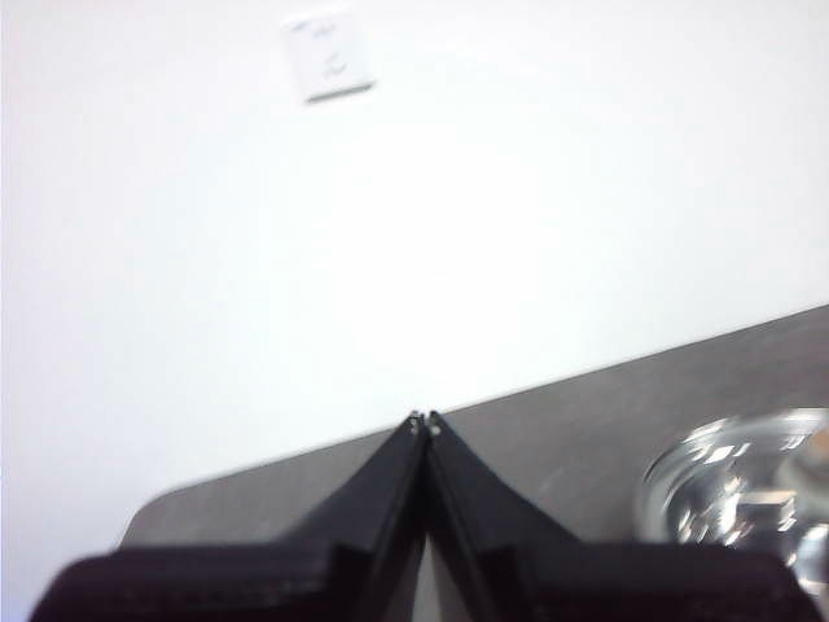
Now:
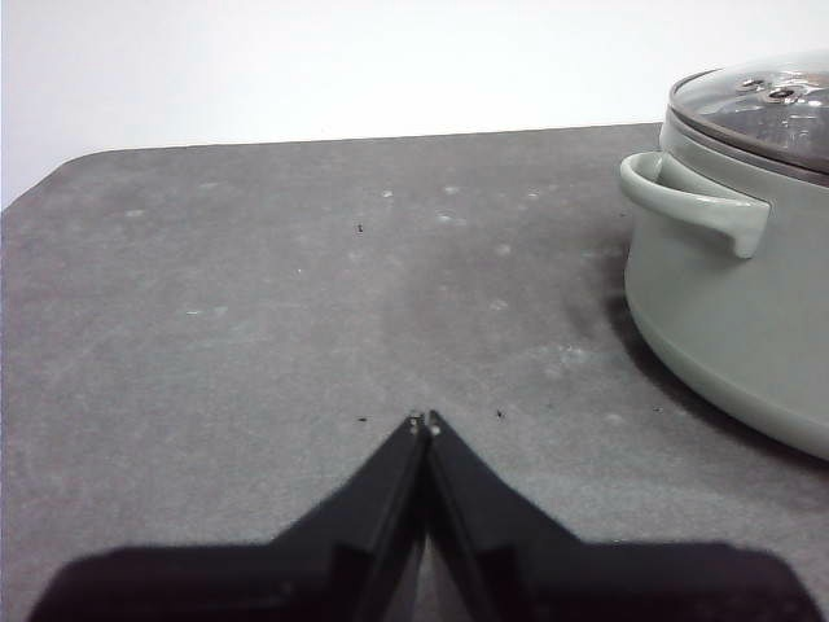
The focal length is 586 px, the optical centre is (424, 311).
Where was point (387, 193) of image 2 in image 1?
hidden
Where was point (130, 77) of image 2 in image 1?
[185, 431]
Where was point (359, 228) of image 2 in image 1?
hidden
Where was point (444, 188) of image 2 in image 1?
hidden
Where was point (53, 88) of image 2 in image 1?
[122, 455]
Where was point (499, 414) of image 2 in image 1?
out of view
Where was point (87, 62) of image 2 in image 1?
[149, 429]
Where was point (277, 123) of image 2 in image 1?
[310, 434]
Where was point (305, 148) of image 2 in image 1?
[337, 452]
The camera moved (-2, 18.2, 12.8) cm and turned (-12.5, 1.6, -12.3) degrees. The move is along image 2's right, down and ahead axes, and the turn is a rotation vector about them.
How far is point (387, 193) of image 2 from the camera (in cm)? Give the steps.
Same point in image 1: hidden, so can't triangulate
Estimated depth ~ 58.0 cm
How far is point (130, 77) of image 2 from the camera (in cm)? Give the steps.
Same point in image 1: (185, 431)
Lens distortion: small
With the camera's turn undone = (185, 431) rotated by (12.5, -1.6, 12.3) degrees = (162, 248)
Parallax in y = 248 - 77 = 171 px
Pixels from centre = 248 - 311 = -63 px
Depth = (focal length * move down - pixels from centre * move ahead) / parallax = (586 * 18.2 - (-63) * 12.8) / 171 = (10665.2 - (-806.4)) / 171 = 11471.6 / 171 = 67.1 cm
